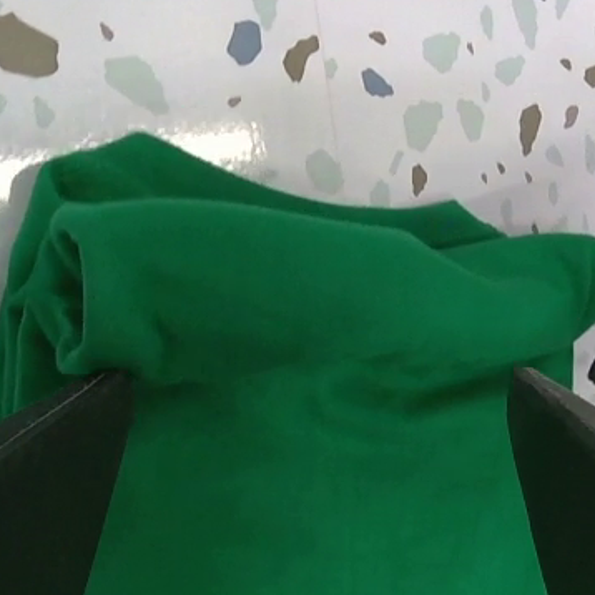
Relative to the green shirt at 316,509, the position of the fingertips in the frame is higher.
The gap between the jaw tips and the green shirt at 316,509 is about 0.090 meters.
